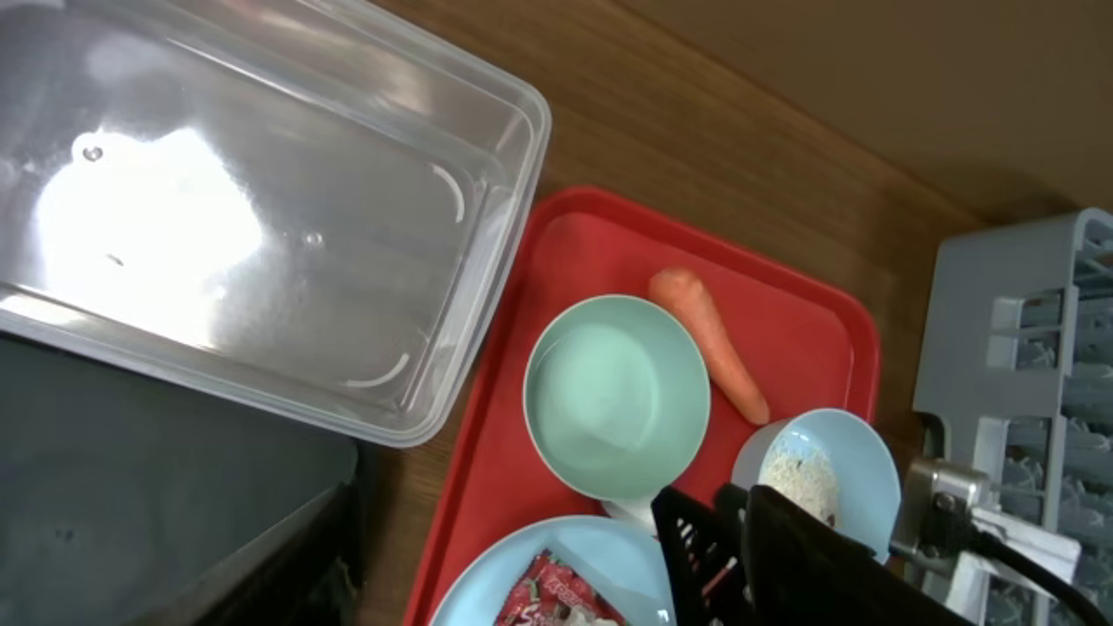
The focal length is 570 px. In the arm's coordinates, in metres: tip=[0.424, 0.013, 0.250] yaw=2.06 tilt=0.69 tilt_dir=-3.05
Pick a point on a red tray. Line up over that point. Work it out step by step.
Red tray: at (600, 242)
Where the gripper would land: (423, 438)
Error right in the picture ≈ 0.113 m
Error up in the picture ≈ 0.134 m
Picture right, in the arm's axes = (cos(yaw), sin(yaw)) = (cos(2.06), sin(2.06)) = (-0.470, 0.883)
Picture up, in the arm's axes = (-sin(yaw), cos(yaw)) = (-0.883, -0.470)
Move = error right × picture right + error up × picture up = 0.113 × (-0.470, 0.883) + 0.134 × (-0.883, -0.470) = (-0.171, 0.037) m
Target = tip + move = (0.424, 0.013) + (-0.171, 0.037) = (0.253, 0.050) m
Length of the move = √((-0.171)² + 0.037²) = 0.175 m
Lined up to begin with (within 0.02 m)? 0.175 ≥ 0.02, so no
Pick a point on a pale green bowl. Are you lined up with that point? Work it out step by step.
Pale green bowl: at (616, 390)
Where the gripper would land: (423, 438)
Error right in the picture ≈ 0.123 m
Error up in the picture ≈ 0.032 m
Picture right, in the arm's axes = (cos(yaw), sin(yaw)) = (cos(2.06), sin(2.06)) = (-0.470, 0.883)
Picture up, in the arm's axes = (-sin(yaw), cos(yaw)) = (-0.883, -0.470)
Move = error right × picture right + error up × picture up = 0.123 × (-0.470, 0.883) + 0.032 × (-0.883, -0.470) = (-0.086, 0.094) m
Target = tip + move = (0.424, 0.013) + (-0.086, 0.094) = (0.338, 0.107) m
Length of the move = √((-0.086)² + 0.094²) = 0.127 m
Lined up (within 0.02 m)? 0.127 ≥ 0.02, so no
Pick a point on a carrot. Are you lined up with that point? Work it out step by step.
Carrot: at (679, 293)
Where the gripper would land: (423, 438)
Error right in the picture ≈ 0.155 m
Error up in the picture ≈ 0.094 m
Picture right, in the arm's axes = (cos(yaw), sin(yaw)) = (cos(2.06), sin(2.06)) = (-0.470, 0.883)
Picture up, in the arm's axes = (-sin(yaw), cos(yaw)) = (-0.883, -0.470)
Move = error right × picture right + error up × picture up = 0.155 × (-0.470, 0.883) + 0.094 × (-0.883, -0.470) = (-0.156, 0.093) m
Target = tip + move = (0.424, 0.013) + (-0.156, 0.093) = (0.268, 0.106) m
Length of the move = √((-0.156)² + 0.093²) = 0.182 m
Lined up (within 0.02 m)? 0.182 ≥ 0.02, so no
